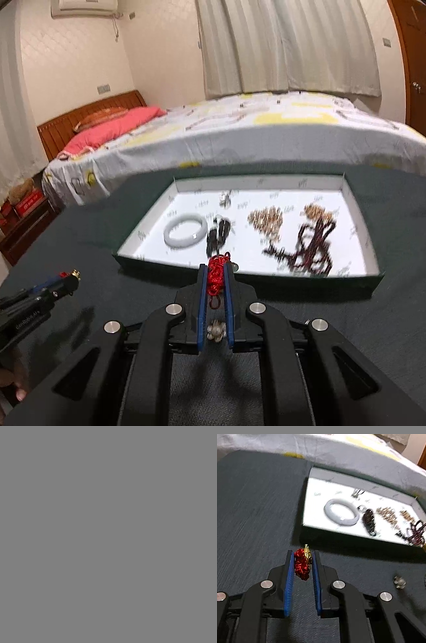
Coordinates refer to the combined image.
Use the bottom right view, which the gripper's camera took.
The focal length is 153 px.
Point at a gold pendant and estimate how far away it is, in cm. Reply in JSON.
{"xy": [302, 564], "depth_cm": 11.3}
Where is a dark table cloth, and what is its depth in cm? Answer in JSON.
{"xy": [217, 519], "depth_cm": 21.9}
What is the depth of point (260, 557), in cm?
18.7
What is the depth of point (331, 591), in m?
0.07
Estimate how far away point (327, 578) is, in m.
0.08
